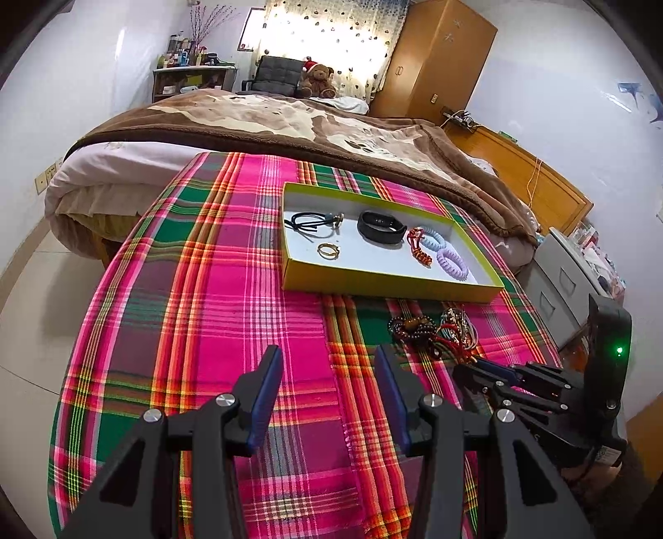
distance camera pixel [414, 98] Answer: Approx. 157.1 cm
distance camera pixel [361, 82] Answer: Approx. 199.1 cm
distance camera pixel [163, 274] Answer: Approx. 18.6 cm
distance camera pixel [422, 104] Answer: Approx. 160.2 cm
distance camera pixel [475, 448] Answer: Approx. 6.2 cm
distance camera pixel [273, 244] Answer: Approx. 25.6 cm
